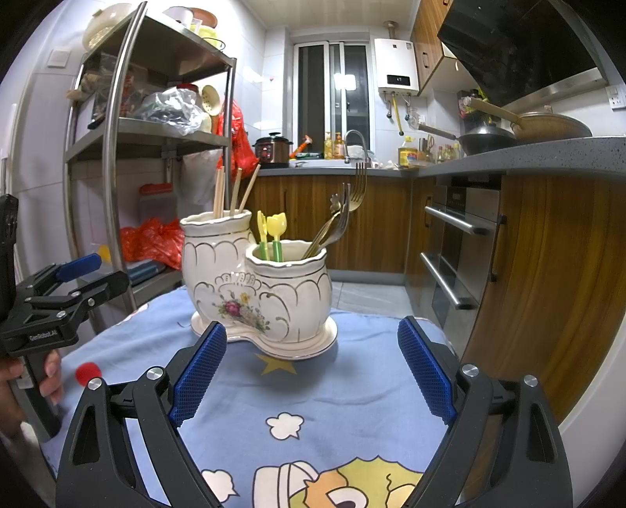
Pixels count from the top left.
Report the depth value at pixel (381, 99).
170.8 cm
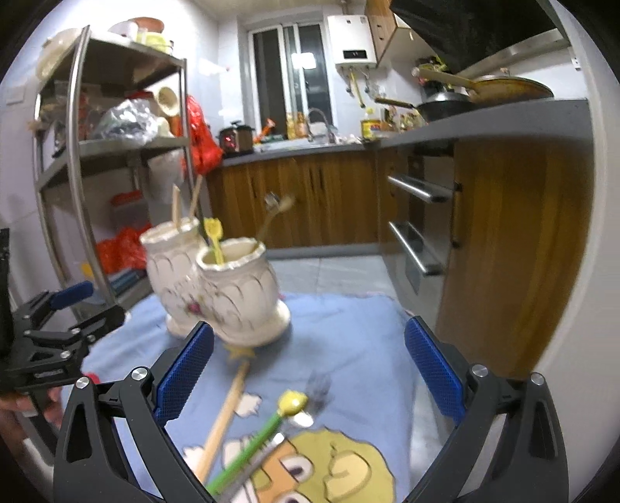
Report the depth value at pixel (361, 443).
14.9 cm
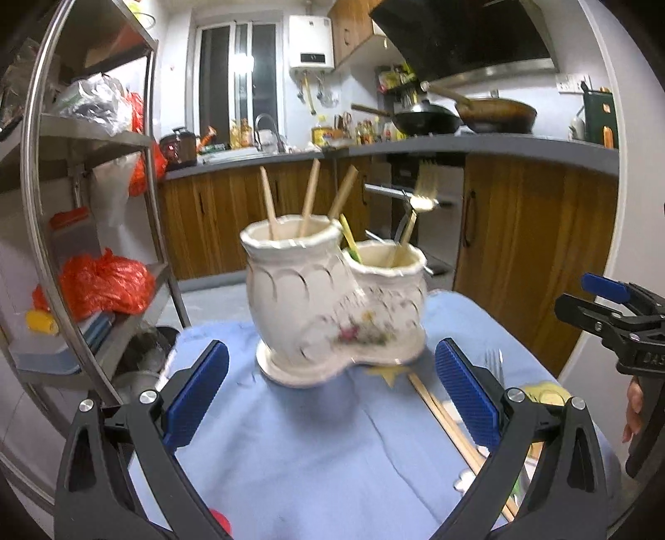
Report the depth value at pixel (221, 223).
142.1 cm
